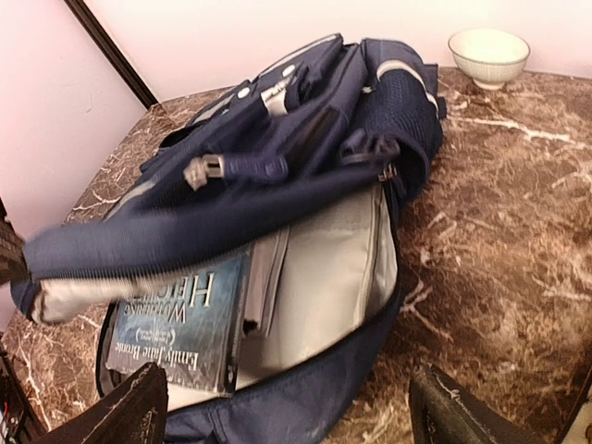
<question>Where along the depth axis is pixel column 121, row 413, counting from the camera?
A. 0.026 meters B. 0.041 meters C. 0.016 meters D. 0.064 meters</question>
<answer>D. 0.064 meters</answer>
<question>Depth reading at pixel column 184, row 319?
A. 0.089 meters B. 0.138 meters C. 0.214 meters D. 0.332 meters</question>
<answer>C. 0.214 meters</answer>
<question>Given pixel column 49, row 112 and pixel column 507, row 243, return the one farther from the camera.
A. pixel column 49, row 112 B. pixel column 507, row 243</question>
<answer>A. pixel column 49, row 112</answer>
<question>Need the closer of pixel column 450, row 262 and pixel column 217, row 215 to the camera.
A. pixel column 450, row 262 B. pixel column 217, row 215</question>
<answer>B. pixel column 217, row 215</answer>
